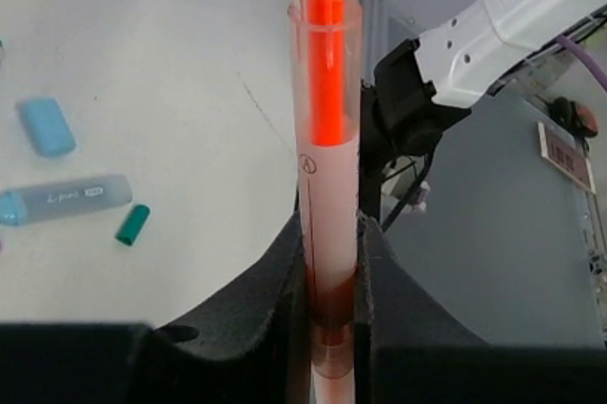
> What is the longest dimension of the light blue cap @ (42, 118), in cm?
Approximately 4.5cm.
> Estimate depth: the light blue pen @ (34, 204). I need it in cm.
Its depth is about 38.1cm.
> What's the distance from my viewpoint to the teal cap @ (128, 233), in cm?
That's 41.7cm.
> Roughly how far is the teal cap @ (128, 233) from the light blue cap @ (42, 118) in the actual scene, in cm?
The distance is about 10.1cm.
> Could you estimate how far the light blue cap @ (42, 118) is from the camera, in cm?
Maybe 40.6cm.
